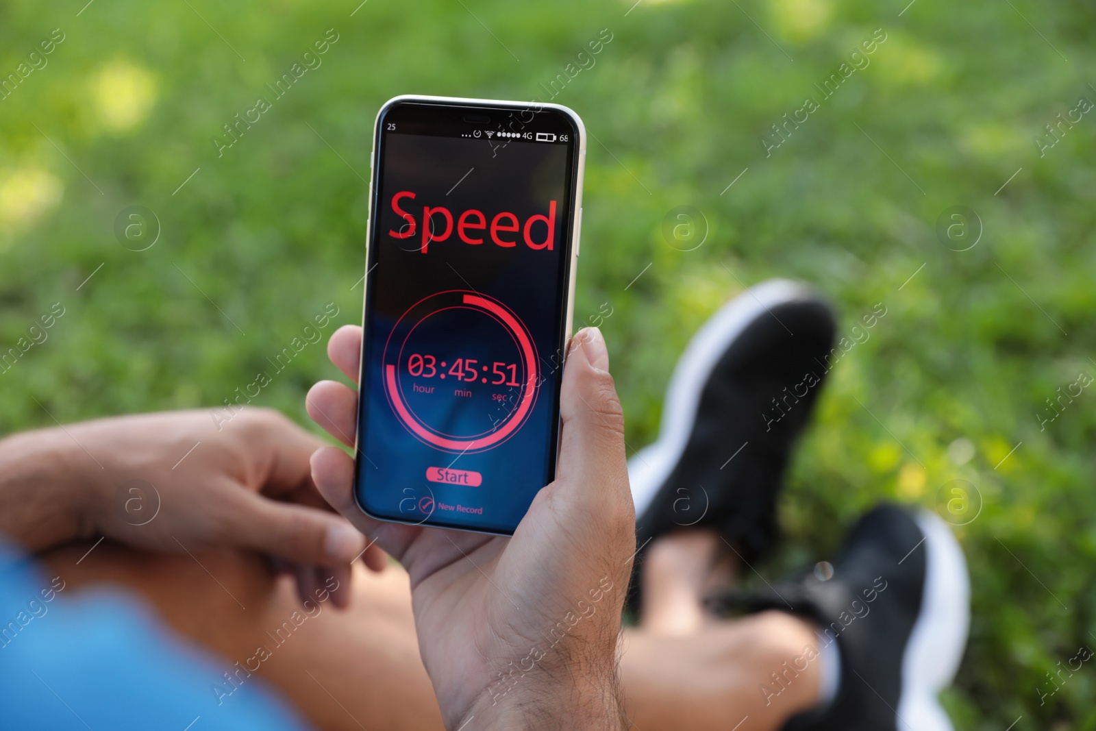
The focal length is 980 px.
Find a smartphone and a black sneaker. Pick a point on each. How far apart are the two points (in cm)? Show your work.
Smartphone: pixel (466, 307), depth ≈ 39.3 cm
Black sneaker: pixel (736, 418), depth ≈ 59.9 cm
Difference in the image plane ≈ 15.7 cm
Depth difference = 59.9 - 39.3 = 20.6 cm
Straight-line distance = √(difference in the image plane² + depth difference²) = √(15.7² + 20.6²) = 25.9 cm
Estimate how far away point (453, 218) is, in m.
0.392
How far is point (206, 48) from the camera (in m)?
0.723
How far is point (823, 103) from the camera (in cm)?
70.0
